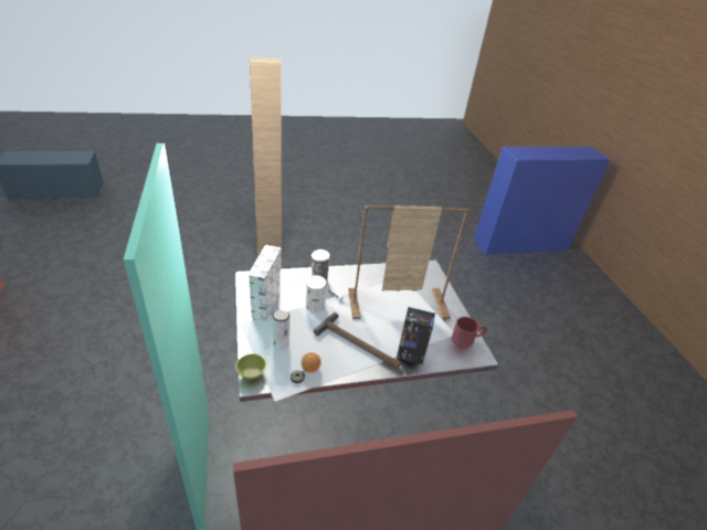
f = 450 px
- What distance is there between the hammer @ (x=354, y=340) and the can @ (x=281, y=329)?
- About 25 centimetres, straight-line.
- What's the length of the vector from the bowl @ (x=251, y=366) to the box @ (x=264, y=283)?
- approx 26 centimetres
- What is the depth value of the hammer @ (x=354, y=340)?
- Roughly 147 centimetres from the viewpoint.
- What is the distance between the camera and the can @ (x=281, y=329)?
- The can @ (x=281, y=329) sits about 138 centimetres away.
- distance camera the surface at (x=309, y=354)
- 136 centimetres, roughly.
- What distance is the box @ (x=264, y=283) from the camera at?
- Close to 143 centimetres.
